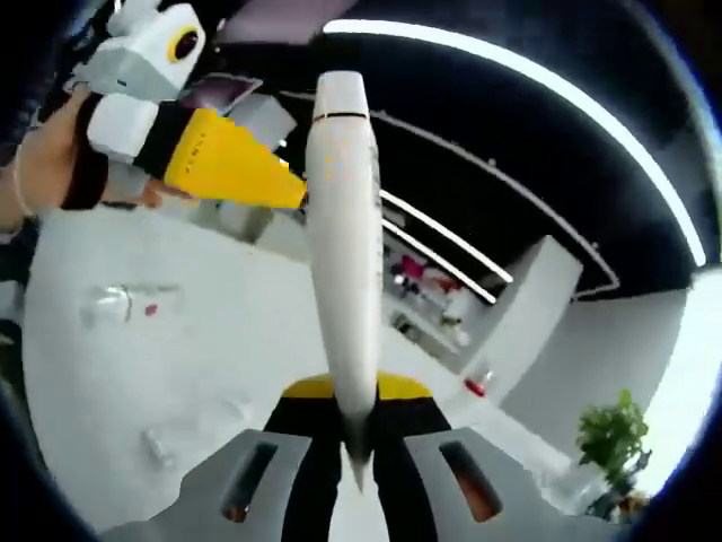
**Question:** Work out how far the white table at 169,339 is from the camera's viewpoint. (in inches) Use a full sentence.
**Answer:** The distance from the camera to the white table at 169,339 is 7 inches.

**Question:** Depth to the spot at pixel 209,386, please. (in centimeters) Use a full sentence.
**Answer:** The estimated depth of the spot at pixel 209,386 from the camera is 17 centimeters.

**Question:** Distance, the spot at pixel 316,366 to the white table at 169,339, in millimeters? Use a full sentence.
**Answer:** The distance from the spot at pixel 316,366 to the white table at 169,339 is 233 millimeters.

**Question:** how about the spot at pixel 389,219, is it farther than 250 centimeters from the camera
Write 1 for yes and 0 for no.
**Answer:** 1

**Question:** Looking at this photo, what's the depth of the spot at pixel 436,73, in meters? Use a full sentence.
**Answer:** The spot at pixel 436,73 appears at a camera distance of 1.72 meters.

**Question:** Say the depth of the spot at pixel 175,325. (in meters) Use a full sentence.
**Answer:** From the lens, the spot at pixel 175,325 is about 0.20 meters away.

